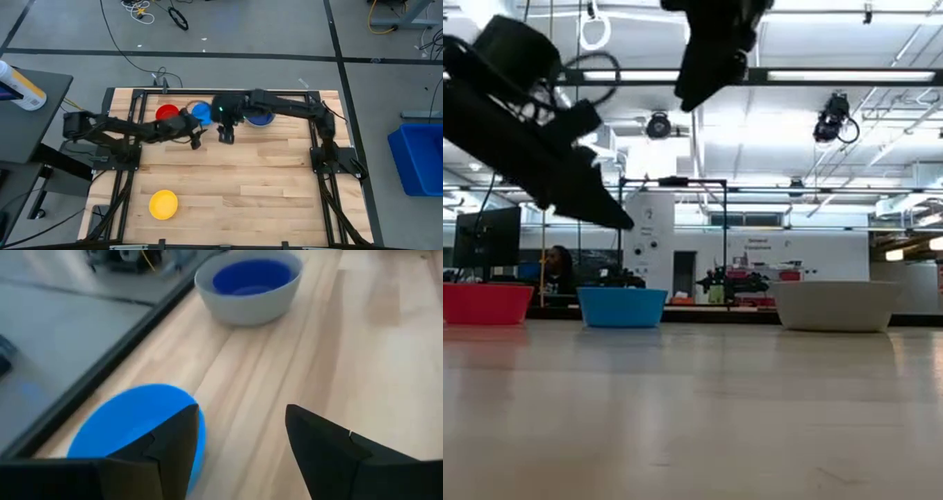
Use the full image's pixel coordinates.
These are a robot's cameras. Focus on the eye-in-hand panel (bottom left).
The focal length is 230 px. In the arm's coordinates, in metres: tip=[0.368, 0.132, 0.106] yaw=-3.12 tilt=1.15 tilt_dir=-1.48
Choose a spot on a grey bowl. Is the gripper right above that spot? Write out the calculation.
Grey bowl: at (243, 309)
Spot straight below the gripper: (256, 495)
Offset right in the image ≈ 0.008 m, after correcting for the viewing angle (in raw pixels, the point is left of the landing spot)
Offset up in the image ≈ 0.217 m
Image right, in the arm's axes = (cos(yaw), sin(yaw)) = (cos(-3.12), sin(-3.12)) = (-1.000, -0.022)
Image up, in the arm's axes = (-sin(yaw), cos(yaw)) = (0.022, -1.000)
Move = offset right * image right + offset up * image up = 0.008 * (-1.000, -0.022) + 0.217 * (0.022, -1.000) = (-0.003, -0.217) m
New position = tip + move = (0.368, 0.132) + (-0.003, -0.217) = (0.365, -0.085) m
Distance to move = sqrt((-0.003)^2 + (-0.217)^2) = 0.217 m
Lined up (within 0.02 m)? 0.217 >= 0.02, so no
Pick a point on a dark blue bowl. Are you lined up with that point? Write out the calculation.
Dark blue bowl: at (252, 275)
Spot straight below the gripper: (256, 495)
Offset right in the image ≈ 0.030 m
Offset up in the image ≈ 0.317 m
Image right, in the arm's axes = (cos(yaw), sin(yaw)) = (cos(-3.12), sin(-3.12)) = (-1.000, -0.022)
Image up, in the arm's axes = (-sin(yaw), cos(yaw)) = (0.022, -1.000)
Move = offset right * image right + offset up * image up = 0.030 * (-1.000, -0.022) + 0.317 * (0.022, -1.000) = (-0.023, -0.318) m
New position = tip + move = (0.368, 0.132) + (-0.023, -0.318) = (0.345, -0.186) m
Distance to move = sqrt((-0.023)^2 + (-0.318)^2) = 0.319 m
Lined up (within 0.02 m)? 0.319 >= 0.02, so no
